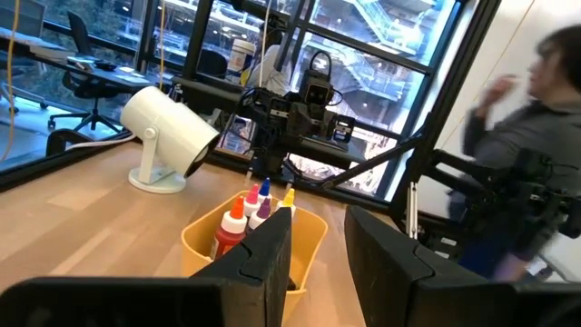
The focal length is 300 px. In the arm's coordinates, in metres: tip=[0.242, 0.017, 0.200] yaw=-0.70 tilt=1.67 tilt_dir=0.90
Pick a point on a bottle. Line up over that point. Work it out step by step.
Bottle: pixel (259, 213)
Spot straight below the gripper: below the picture
Gap right in the picture ≈ -0.019 m
Gap up in the picture ≈ 0.230 m
Picture right, in the arm's axes = (cos(yaw), sin(yaw)) = (cos(-0.70), sin(-0.70)) = (0.765, -0.644)
Picture up, in the arm's axes = (-sin(yaw), cos(yaw)) = (0.644, 0.765)
Move = gap right · picture right + gap up · picture up = -0.019 · (0.765, -0.644) + 0.230 · (0.644, 0.765) = (0.134, 0.188) m
New position = tip + move = (0.242, 0.017) + (0.134, 0.188) = (0.376, 0.205) m
Length of the move = √(0.134² + 0.188²) = 0.231 m
Lined up before moving (within 0.02 m)? 0.231 ≥ 0.02, so no
